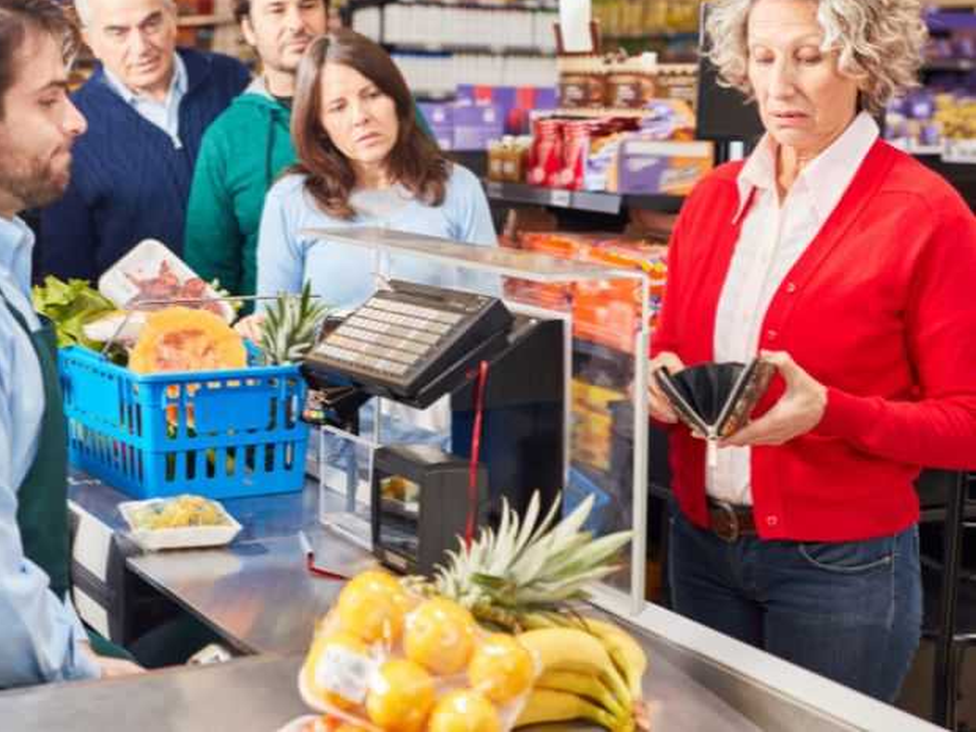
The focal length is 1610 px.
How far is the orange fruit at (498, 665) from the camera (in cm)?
160.4
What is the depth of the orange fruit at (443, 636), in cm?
160.4
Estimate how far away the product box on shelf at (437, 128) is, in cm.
713.7
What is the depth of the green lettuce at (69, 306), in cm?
328.7
